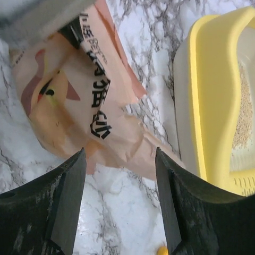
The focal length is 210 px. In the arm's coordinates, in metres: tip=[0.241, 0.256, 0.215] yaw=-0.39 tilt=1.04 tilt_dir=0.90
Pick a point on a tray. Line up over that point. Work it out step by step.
Tray: pixel (192, 101)
Spot straight below the gripper: (70, 153)
Gap right in the image ≈ 0.177 m
Gap up in the image ≈ 0.082 m
Image right, in the arm's axes = (cos(yaw), sin(yaw)) = (cos(-0.39), sin(-0.39)) = (0.925, -0.380)
Image up, in the arm's axes = (-sin(yaw), cos(yaw)) = (0.380, 0.925)
Move = gap right × image right + gap up × image up = 0.177 × (0.925, -0.380) + 0.082 × (0.380, 0.925) = (0.195, 0.009) m
Goal = tip + move = (0.241, 0.256) + (0.195, 0.009) = (0.436, 0.265) m
Distance to move = √(0.195² + 0.009²) = 0.195 m
Lined up before moving (within 0.02 m)? 0.195 ≥ 0.02, so no
